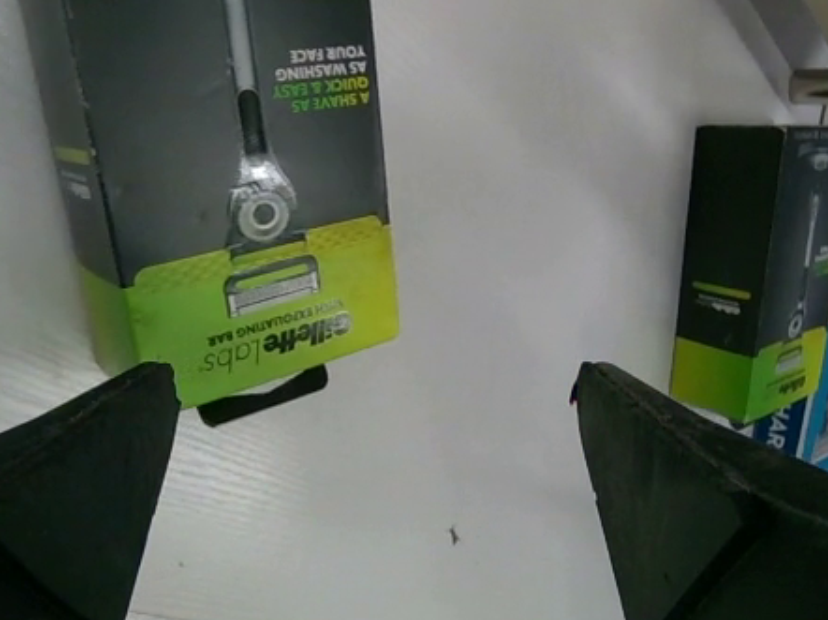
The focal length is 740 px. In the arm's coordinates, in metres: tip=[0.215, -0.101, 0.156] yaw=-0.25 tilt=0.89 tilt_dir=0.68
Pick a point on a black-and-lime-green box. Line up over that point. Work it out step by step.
Black-and-lime-green box: at (770, 186)
Where the gripper would land: (201, 300)
Gap right in the image ~ 0.338 m
Gap up in the image ~ 0.020 m
Image right, in the arm's axes = (cos(yaw), sin(yaw)) = (cos(-0.25), sin(-0.25)) = (0.969, -0.247)
Image up, in the arm's axes = (-sin(yaw), cos(yaw)) = (0.247, 0.969)
Move = gap right * image right + gap up * image up = 0.338 * (0.969, -0.247) + 0.020 * (0.247, 0.969) = (0.332, -0.064) m
Goal = tip + move = (0.215, -0.101) + (0.332, -0.064) = (0.547, -0.165) m
Length of the move = sqrt(0.332**2 + (-0.064)**2) = 0.338 m
Lined up to begin with (within 0.02 m)? 0.338 >= 0.02, so no
